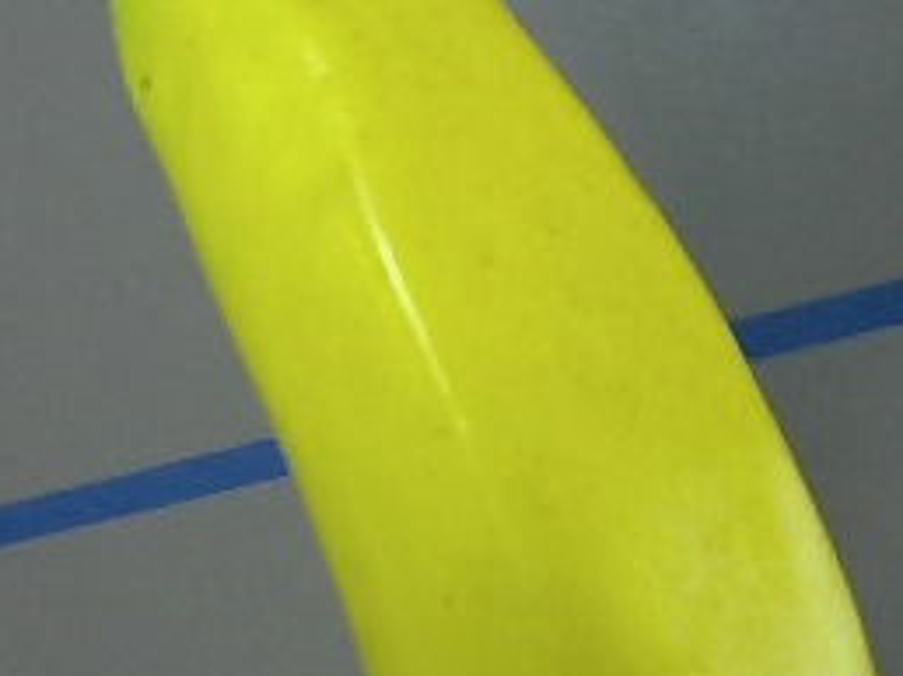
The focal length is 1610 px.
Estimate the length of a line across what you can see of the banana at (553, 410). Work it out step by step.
Physical size ~ 4.3 cm
Opposite edges: (305, 503), (731, 345)
Size in pixels = sqrt((731 - 305)**2 + (503 - 345)**2) = 454 px
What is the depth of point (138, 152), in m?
0.437
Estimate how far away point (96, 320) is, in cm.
43.0
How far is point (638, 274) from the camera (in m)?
0.151
